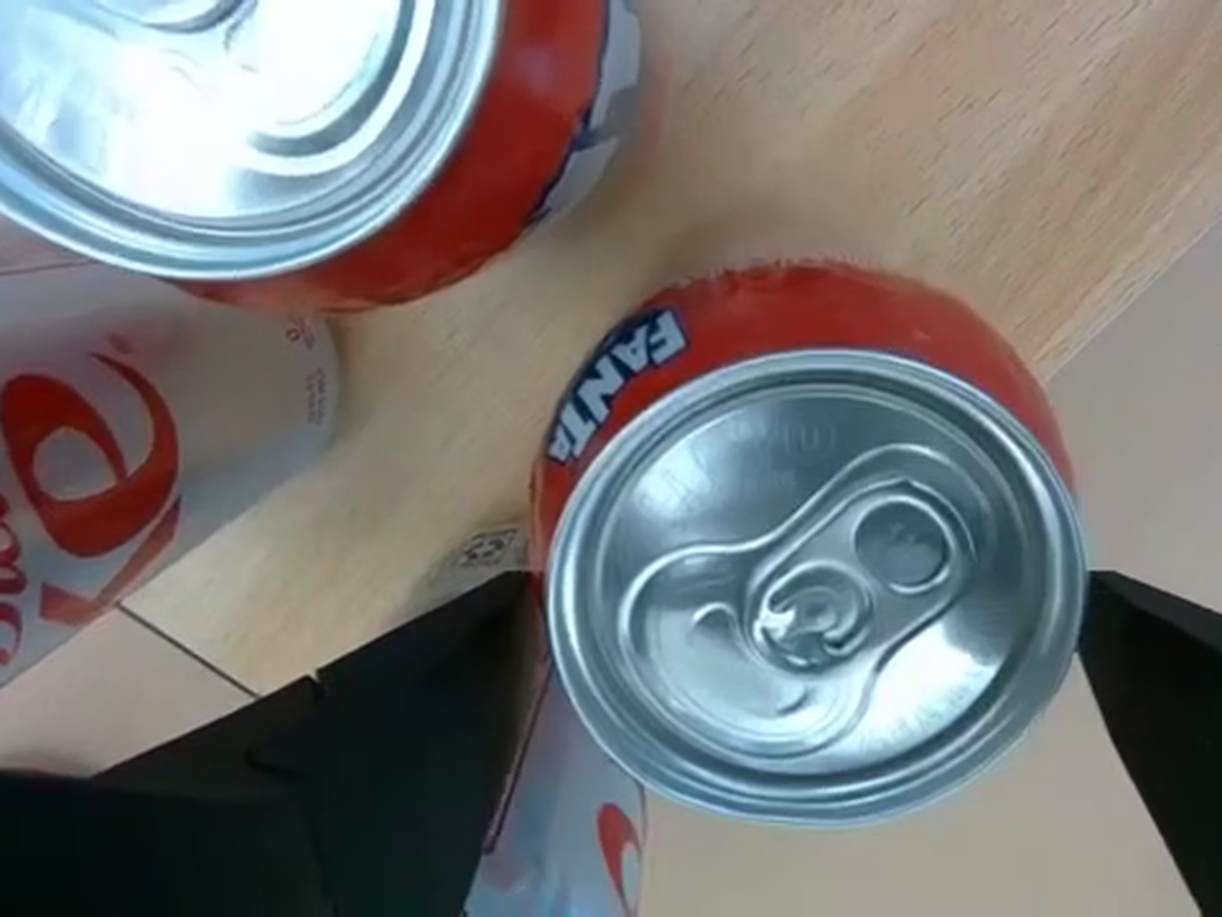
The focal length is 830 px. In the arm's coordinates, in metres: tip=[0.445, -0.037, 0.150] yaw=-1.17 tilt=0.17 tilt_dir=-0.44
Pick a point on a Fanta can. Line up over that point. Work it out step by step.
Fanta can: at (800, 587)
Where the gripper would land: (810, 609)
Offset right in the picture ≈ -0.005 m
Offset up in the picture ≈ 0.011 m
Picture right, in the arm's axes = (cos(yaw), sin(yaw)) = (cos(-1.17), sin(-1.17)) = (0.390, -0.921)
Picture up, in the arm's axes = (-sin(yaw), cos(yaw)) = (0.921, 0.390)
Move = offset right × picture right + offset up × picture up = -0.005 × (0.390, -0.921) + 0.011 × (0.921, 0.390) = (0.008, 0.009) m
Target = tip + move = (0.445, -0.037) + (0.008, 0.009) = (0.453, -0.028) m
Distance to move = √(0.008² + 0.009²) = 0.012 m
Lined up already (within 0.02 m)? 0.012 < 0.02, so yes
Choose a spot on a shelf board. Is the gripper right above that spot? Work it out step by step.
Shelf board: at (981, 154)
Where the gripper would land: (810, 609)
Offset right in the picture ≈ 0.059 m
Offset up in the picture ≈ 0.070 m
Picture right, in the arm's axes = (cos(yaw), sin(yaw)) = (cos(-1.17), sin(-1.17)) = (0.390, -0.921)
Picture up, in the arm's axes = (-sin(yaw), cos(yaw)) = (0.921, 0.390)
Move = offset right × picture right + offset up × picture up = 0.059 × (0.390, -0.921) + 0.070 × (0.921, 0.390) = (0.087, -0.027) m
Target = tip + move = (0.445, -0.037) + (0.087, -0.027) = (0.532, -0.064) m
Distance to move = √(0.087² + (-0.027)²) = 0.091 m
Lined up (within 0.02 m)? 0.091 ≥ 0.02, so no
